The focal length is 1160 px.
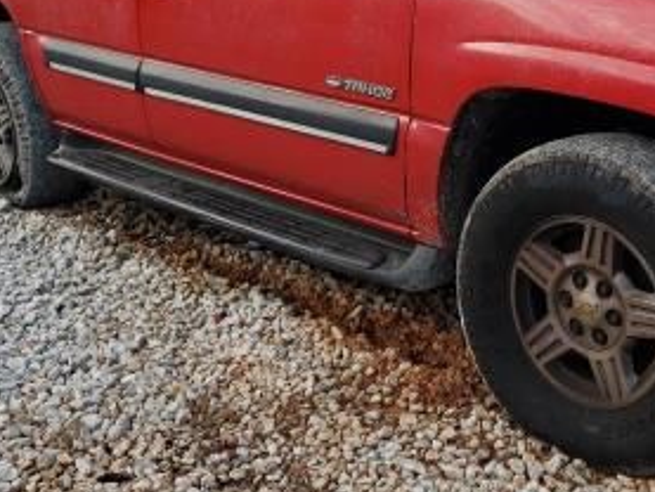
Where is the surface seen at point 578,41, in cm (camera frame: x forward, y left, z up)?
(266, -59, 48)

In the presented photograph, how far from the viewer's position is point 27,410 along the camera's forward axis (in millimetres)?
3446

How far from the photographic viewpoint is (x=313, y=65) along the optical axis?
3349mm

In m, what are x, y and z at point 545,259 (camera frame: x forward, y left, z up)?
(2.85, -0.54, -0.03)

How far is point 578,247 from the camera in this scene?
2820mm

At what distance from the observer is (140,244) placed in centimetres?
468

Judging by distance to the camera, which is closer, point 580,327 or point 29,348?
point 580,327

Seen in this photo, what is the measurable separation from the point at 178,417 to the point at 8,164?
217cm

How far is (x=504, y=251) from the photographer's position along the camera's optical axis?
2.89 metres

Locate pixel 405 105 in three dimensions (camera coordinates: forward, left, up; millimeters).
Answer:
(3124, -210, 380)

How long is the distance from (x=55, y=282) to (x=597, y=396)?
7.29 feet

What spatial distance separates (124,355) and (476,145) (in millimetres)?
1363

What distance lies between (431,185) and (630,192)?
0.71m

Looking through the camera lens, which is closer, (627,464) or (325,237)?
(627,464)

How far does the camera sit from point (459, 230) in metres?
3.19

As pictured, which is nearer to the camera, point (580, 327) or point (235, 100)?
point (580, 327)

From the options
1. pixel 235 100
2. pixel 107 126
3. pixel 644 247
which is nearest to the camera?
pixel 644 247

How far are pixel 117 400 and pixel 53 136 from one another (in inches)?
68.4

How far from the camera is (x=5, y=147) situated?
202 inches

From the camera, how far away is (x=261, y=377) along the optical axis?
140 inches

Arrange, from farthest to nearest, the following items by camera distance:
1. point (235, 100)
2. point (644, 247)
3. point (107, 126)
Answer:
point (107, 126) > point (235, 100) > point (644, 247)

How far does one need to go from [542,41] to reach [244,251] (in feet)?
6.72

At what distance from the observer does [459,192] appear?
10.3ft
